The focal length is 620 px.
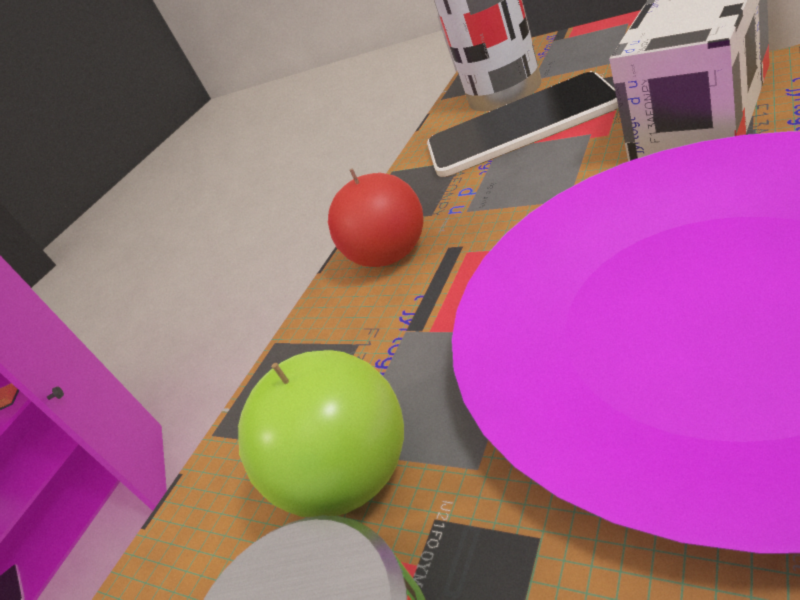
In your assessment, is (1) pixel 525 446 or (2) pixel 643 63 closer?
(1) pixel 525 446

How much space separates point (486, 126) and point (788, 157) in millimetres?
232

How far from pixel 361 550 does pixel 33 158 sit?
4.030m

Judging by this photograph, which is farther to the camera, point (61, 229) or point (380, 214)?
point (61, 229)

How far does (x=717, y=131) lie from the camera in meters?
0.356

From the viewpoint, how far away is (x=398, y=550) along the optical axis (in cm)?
25.2

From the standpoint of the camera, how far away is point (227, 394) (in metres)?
1.865

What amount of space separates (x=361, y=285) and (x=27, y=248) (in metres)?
3.329

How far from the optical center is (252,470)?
0.819 ft

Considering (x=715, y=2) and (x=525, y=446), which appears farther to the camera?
(x=715, y=2)

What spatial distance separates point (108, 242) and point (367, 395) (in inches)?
132.91

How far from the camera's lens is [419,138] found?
55.4cm

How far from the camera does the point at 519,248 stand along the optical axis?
13.58 inches

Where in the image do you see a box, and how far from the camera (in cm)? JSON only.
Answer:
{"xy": [690, 72], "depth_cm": 34.1}

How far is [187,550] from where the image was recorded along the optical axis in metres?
0.295

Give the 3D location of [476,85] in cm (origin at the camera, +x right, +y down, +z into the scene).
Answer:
(6.5, -18.2, 53.1)

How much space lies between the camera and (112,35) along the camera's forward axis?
13.338ft

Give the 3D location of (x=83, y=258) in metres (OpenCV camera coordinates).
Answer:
(-1.629, -0.214, 3.215)
